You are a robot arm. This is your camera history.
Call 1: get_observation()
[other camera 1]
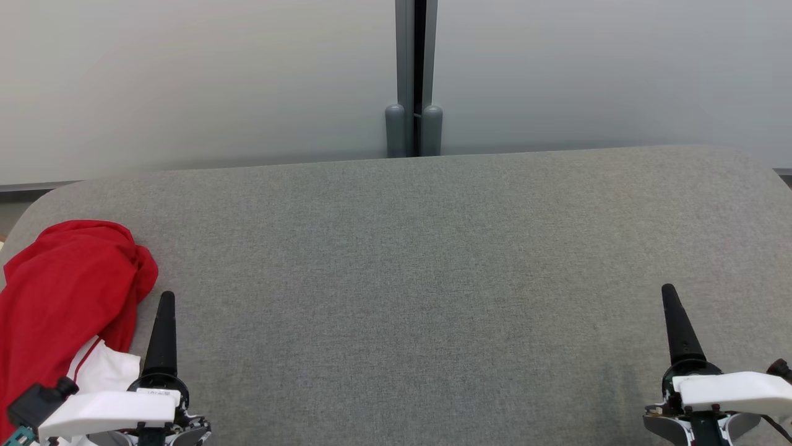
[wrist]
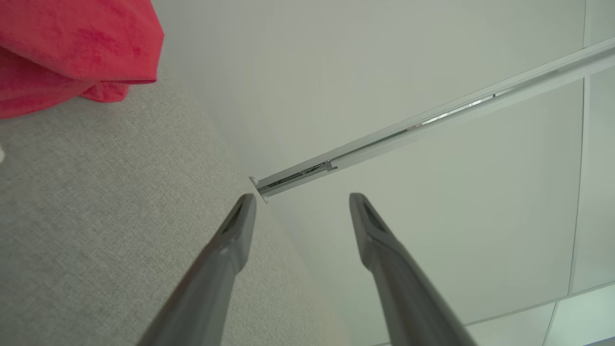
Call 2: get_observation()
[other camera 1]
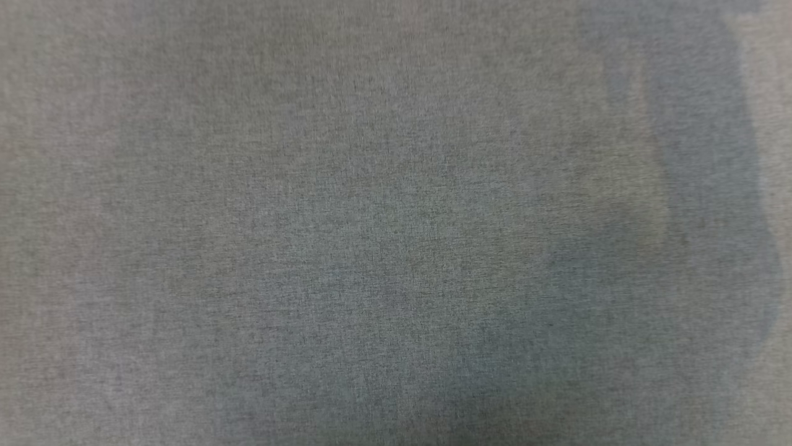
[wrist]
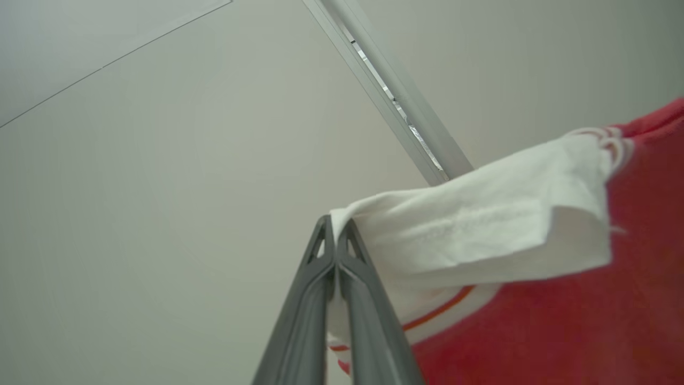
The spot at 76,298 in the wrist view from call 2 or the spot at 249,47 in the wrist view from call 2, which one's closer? spot at 76,298 in the wrist view from call 2
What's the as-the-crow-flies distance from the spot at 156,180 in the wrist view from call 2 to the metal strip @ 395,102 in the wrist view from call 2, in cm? 39.1
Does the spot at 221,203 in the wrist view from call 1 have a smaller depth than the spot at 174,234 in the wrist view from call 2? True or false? true
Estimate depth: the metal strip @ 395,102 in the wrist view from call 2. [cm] 43.3
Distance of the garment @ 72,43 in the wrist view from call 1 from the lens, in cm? 11.7
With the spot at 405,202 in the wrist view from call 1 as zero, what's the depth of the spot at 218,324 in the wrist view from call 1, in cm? -75.5
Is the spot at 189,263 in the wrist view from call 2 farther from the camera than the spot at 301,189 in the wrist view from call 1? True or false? false
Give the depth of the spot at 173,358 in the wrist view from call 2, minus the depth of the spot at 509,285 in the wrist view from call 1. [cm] -66.5
